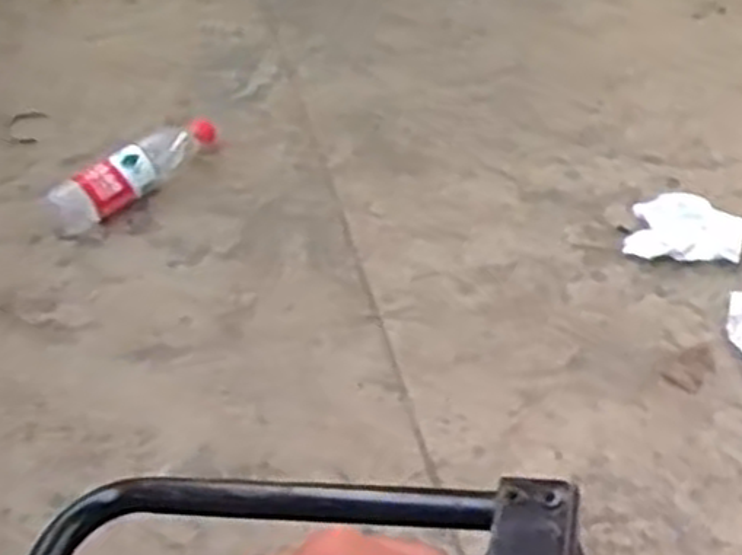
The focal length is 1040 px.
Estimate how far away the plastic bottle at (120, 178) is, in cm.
116.0
